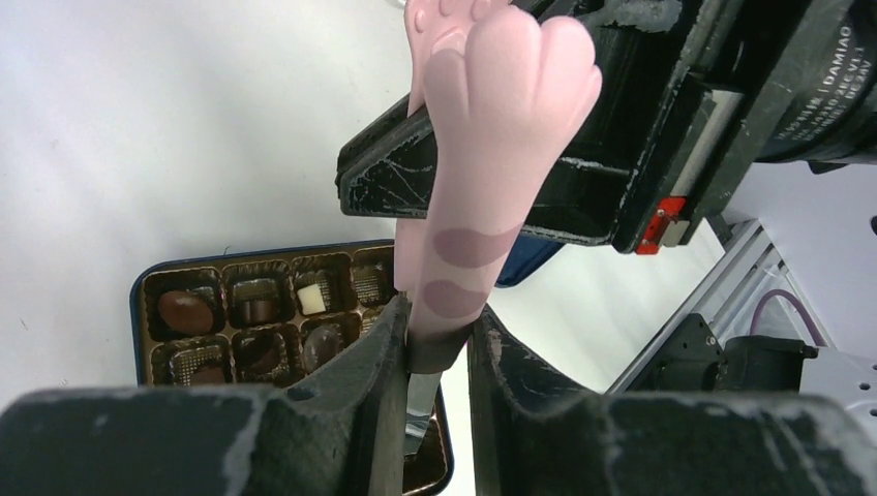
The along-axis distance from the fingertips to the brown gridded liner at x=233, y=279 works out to 0.093m.
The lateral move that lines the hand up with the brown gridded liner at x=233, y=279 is 0.139m left.
